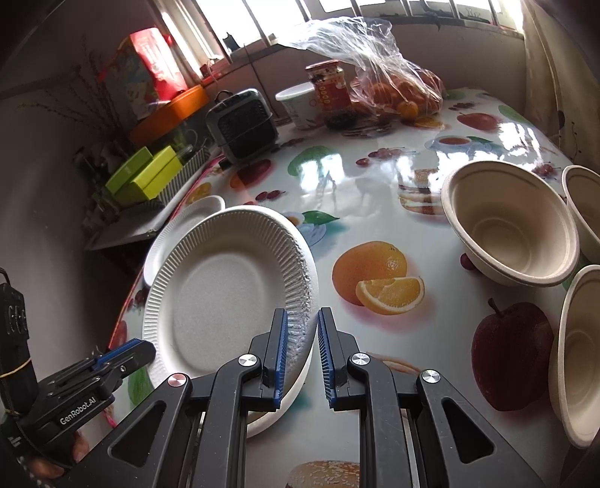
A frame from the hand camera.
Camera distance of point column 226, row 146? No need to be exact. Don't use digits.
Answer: thirty-eight centimetres
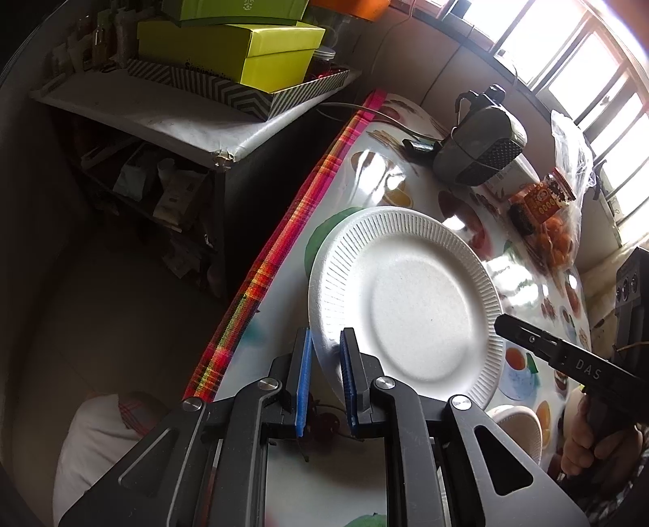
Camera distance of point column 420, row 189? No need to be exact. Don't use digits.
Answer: twenty-five centimetres
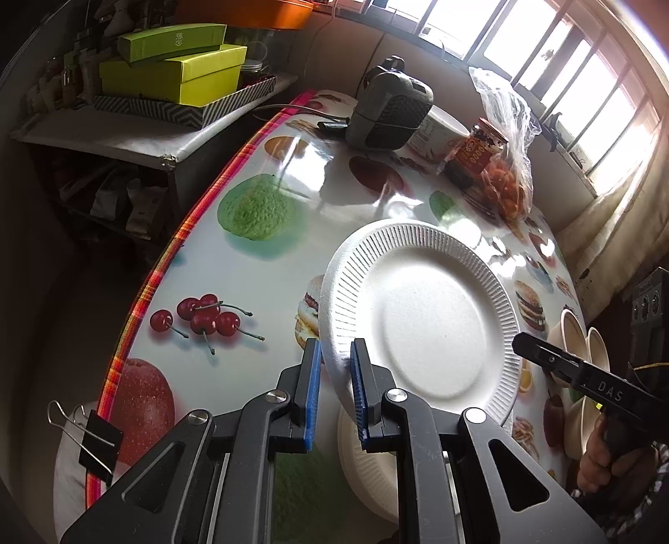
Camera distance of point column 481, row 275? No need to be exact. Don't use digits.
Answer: nineteen centimetres
